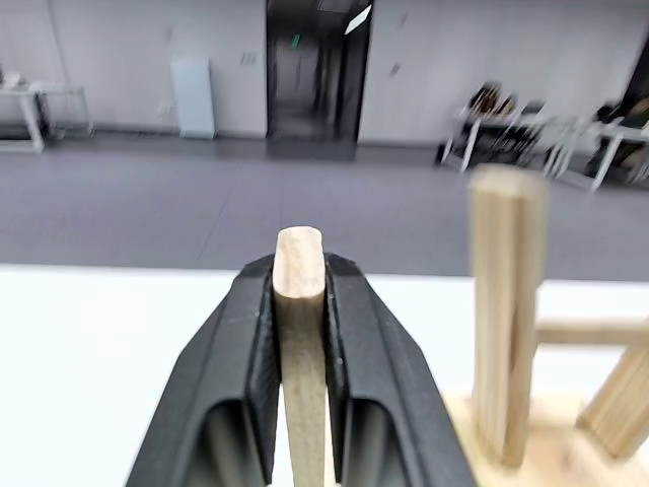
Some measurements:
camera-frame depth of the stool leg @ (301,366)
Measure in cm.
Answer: 8.1 cm
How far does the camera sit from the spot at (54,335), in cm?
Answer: 36.1 cm
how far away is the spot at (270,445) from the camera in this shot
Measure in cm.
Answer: 6.6 cm
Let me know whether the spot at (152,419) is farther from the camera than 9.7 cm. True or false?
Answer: False
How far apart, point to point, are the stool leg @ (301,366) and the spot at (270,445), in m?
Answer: 0.020 m
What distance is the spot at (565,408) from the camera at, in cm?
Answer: 28.6 cm
